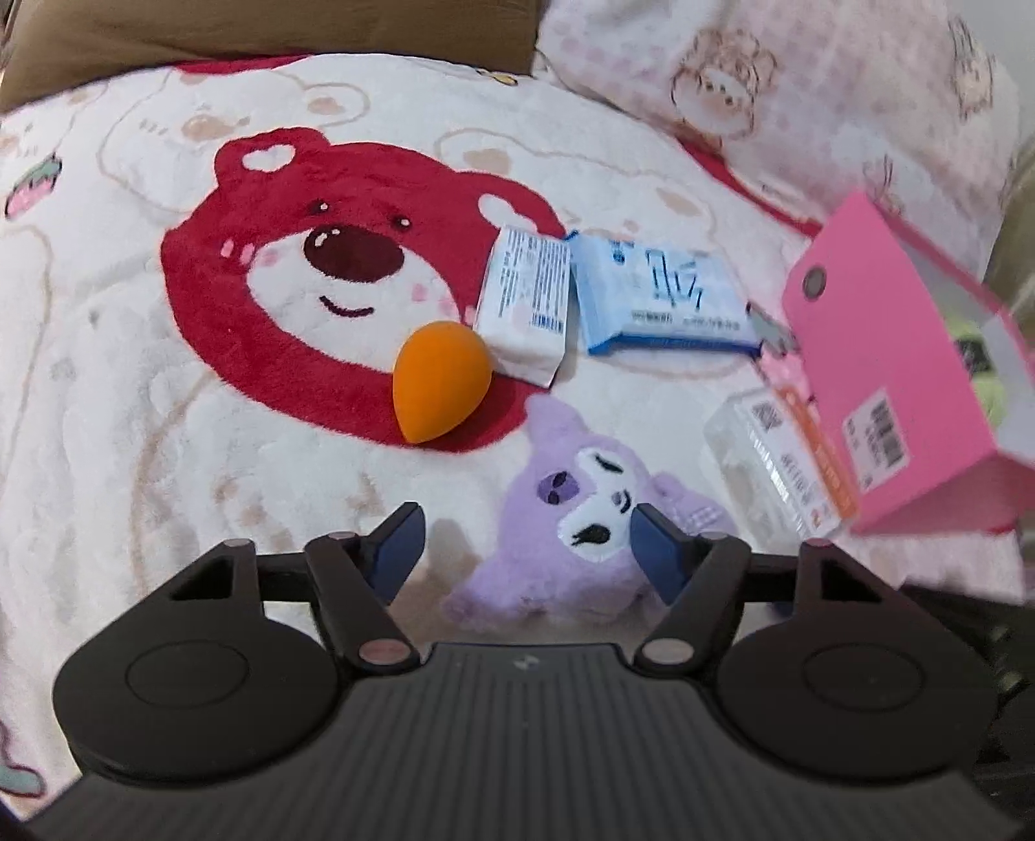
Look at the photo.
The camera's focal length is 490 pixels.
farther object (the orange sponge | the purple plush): The orange sponge
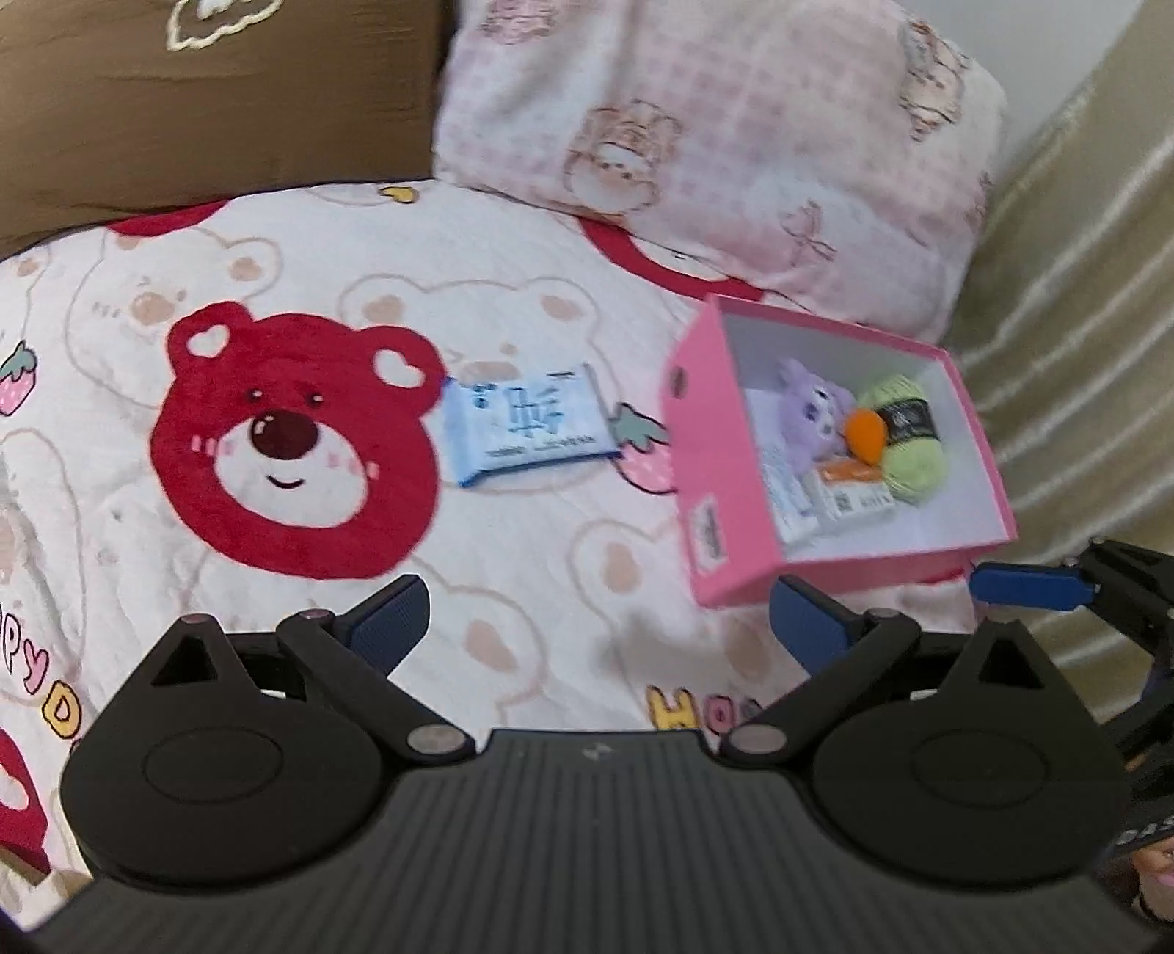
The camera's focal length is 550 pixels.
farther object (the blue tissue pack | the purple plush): The purple plush
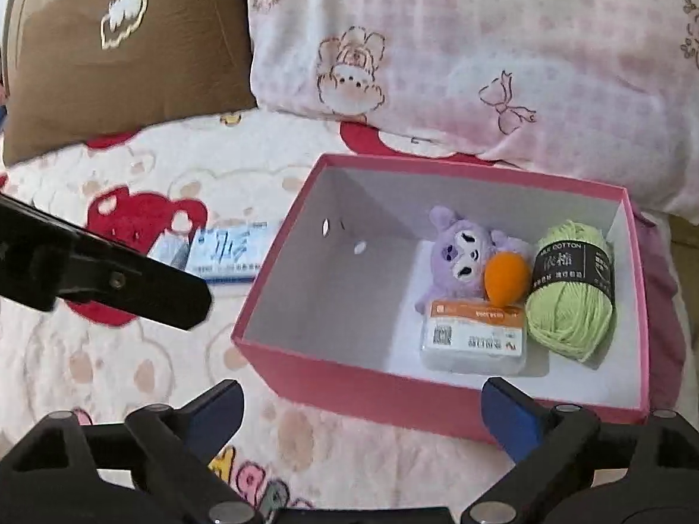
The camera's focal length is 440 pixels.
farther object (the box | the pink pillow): The pink pillow
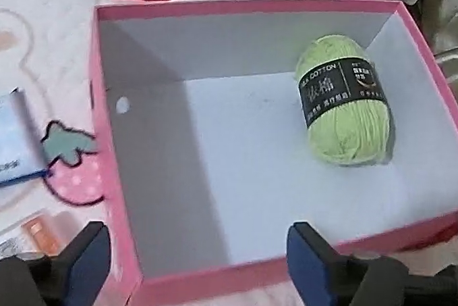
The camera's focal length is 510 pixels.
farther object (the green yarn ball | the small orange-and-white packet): The green yarn ball
